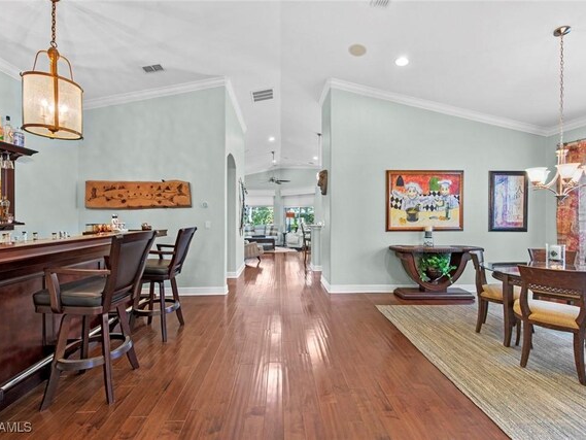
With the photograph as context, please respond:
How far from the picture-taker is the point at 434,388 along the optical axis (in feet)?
7.58

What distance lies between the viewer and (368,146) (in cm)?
523

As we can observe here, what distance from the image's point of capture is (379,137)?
525 cm

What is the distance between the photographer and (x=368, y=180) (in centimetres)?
522

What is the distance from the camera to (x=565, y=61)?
3648mm

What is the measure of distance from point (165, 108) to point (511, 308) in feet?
17.5

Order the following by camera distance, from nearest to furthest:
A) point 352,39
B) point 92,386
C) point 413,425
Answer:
1. point 413,425
2. point 92,386
3. point 352,39

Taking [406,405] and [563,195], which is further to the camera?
[563,195]

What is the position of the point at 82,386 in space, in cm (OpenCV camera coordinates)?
(-156, 124, 230)

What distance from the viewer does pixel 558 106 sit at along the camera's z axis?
4682 millimetres

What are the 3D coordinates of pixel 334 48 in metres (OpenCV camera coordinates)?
(0.54, -2.25, 4.11)

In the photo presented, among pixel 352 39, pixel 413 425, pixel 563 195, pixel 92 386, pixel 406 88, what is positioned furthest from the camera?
pixel 406 88

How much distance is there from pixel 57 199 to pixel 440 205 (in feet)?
19.8

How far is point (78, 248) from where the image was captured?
2.39 metres

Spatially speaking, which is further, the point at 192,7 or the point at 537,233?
the point at 537,233

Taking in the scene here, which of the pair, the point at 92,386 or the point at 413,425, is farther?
the point at 92,386

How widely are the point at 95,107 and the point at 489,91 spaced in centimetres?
605

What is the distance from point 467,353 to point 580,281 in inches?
42.9

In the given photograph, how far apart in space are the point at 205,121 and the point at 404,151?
10.9 feet

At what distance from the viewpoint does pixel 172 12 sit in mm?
3272

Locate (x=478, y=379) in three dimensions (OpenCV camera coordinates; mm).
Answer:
(1431, 1233, 2427)

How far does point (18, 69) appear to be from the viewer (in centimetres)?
390

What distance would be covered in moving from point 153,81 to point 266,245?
672 centimetres
